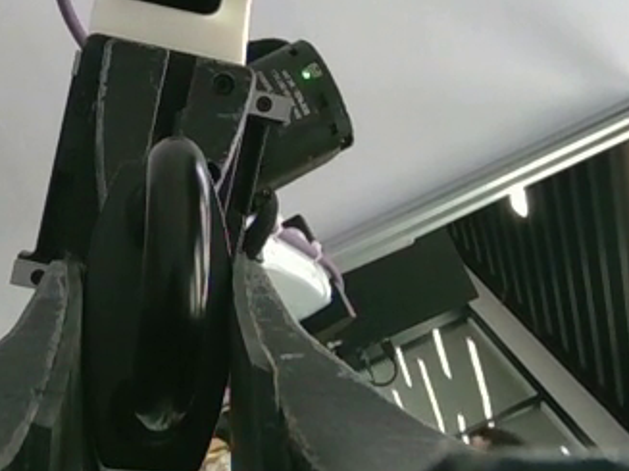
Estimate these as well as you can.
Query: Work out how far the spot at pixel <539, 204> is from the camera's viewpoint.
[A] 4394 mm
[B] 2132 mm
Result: A
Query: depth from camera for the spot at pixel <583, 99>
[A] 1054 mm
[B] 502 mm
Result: A
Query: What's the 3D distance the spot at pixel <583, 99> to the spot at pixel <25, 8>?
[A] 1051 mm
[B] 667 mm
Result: B
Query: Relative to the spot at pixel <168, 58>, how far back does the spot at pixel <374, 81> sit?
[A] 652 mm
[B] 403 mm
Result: A
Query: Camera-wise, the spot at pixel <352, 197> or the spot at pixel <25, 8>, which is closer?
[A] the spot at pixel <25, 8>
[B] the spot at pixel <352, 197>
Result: A
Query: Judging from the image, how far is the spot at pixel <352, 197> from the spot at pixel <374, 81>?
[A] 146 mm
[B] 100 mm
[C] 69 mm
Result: A
